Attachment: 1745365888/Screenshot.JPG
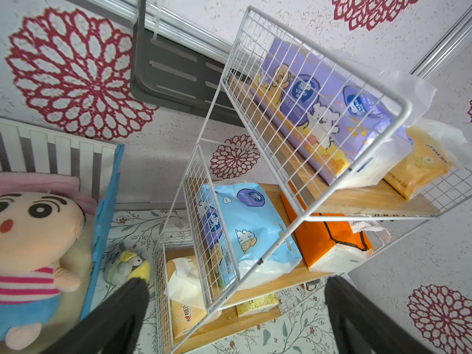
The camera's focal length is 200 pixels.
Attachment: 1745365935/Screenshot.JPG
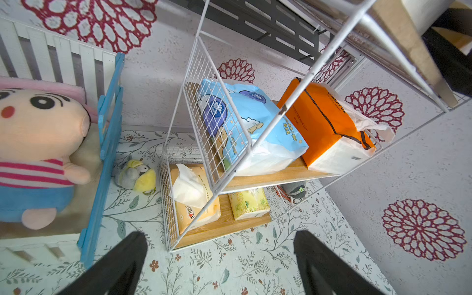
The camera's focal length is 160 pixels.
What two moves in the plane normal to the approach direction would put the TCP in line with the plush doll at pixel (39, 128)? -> The offset is 23 cm left and 1 cm up.
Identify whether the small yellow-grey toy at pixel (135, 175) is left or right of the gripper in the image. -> Left.
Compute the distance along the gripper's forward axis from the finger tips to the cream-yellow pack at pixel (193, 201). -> Looks like 20 cm.
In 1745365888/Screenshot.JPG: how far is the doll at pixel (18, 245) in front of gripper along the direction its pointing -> Approximately 12 cm.
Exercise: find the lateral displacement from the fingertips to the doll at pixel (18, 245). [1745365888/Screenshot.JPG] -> Best guess: 27 cm left.
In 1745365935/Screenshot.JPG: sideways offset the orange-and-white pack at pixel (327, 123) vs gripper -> It's 15 cm right.
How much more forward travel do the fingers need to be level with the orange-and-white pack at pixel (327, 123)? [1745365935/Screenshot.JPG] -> 17 cm ahead.
